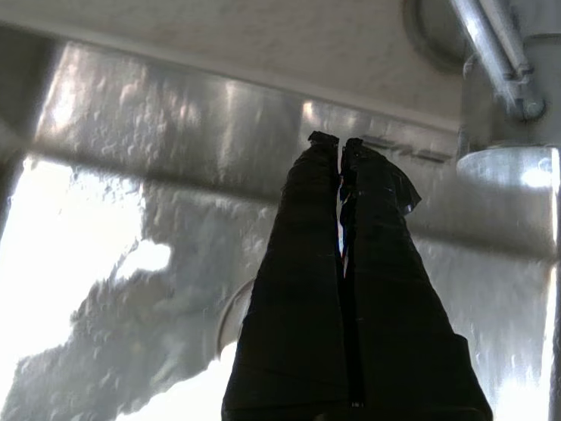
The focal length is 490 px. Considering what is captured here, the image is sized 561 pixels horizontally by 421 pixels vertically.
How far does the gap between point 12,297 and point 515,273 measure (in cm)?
38.8

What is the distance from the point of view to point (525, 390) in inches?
15.43

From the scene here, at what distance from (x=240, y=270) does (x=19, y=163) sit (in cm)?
17.5

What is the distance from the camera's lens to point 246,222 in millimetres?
381

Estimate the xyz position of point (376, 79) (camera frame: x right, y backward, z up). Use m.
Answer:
(0.039, -0.195, 0.053)

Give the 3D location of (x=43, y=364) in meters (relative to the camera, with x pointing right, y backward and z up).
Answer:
(-0.165, -0.348, -0.108)

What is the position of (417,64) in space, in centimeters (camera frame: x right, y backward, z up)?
(5.6, -19.9, 6.0)

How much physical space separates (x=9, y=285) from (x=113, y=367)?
0.092 metres

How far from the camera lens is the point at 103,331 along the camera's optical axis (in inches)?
14.06

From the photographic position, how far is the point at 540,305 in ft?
1.331

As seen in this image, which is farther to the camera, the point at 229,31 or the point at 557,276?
the point at 557,276

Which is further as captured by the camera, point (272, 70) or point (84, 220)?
point (84, 220)

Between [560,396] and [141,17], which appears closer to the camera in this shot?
[141,17]

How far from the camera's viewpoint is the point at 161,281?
1.203ft

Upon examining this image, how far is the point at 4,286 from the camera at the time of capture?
34.4cm

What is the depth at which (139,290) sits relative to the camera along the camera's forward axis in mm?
363

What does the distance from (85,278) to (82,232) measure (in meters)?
0.033

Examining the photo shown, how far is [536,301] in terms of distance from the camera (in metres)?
0.406

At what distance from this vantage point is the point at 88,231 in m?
0.357

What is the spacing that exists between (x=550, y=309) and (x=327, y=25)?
13.16 inches

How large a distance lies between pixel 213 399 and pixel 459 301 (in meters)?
0.205
